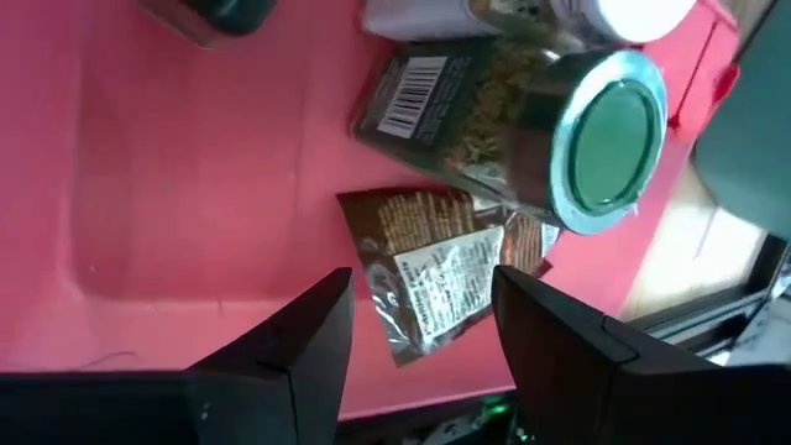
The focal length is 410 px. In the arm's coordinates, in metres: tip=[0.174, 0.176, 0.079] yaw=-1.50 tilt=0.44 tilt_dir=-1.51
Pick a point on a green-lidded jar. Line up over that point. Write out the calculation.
Green-lidded jar: pixel (581, 129)
Where the gripper would land: (334, 198)
Error right in the picture ≈ 0.027 m
Error up in the picture ≈ 0.043 m
Picture right, in the arm's axes = (cos(yaw), sin(yaw)) = (cos(-1.50), sin(-1.50)) = (0.071, -0.997)
Picture up, in the arm's axes = (-sin(yaw), cos(yaw)) = (0.997, 0.071)
Move = error right * picture right + error up * picture up = 0.027 * (0.071, -0.997) + 0.043 * (0.997, 0.071) = (0.045, -0.024) m
New position = tip + move = (0.174, 0.176) + (0.045, -0.024) = (0.219, 0.152) m
Length of the move = sqrt(0.045^2 + (-0.024)^2) = 0.051 m
Already lined up (within 0.02 m)? 0.051 >= 0.02, so no
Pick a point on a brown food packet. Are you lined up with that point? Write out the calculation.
Brown food packet: pixel (433, 278)
Where the gripper would land: (334, 198)
Error right in the picture ≈ 0.039 m
Error up in the picture ≈ -0.038 m
Picture right, in the arm's axes = (cos(yaw), sin(yaw)) = (cos(-1.50), sin(-1.50)) = (0.071, -0.997)
Picture up, in the arm's axes = (-sin(yaw), cos(yaw)) = (0.997, 0.071)
Move = error right * picture right + error up * picture up = 0.039 * (0.071, -0.997) + (-0.038) * (0.997, 0.071) = (-0.035, -0.042) m
New position = tip + move = (0.174, 0.176) + (-0.035, -0.042) = (0.139, 0.134) m
Length of the move = sqrt((-0.035)^2 + (-0.042)^2) = 0.055 m
Lined up (within 0.02 m)? 0.055 >= 0.02, so no
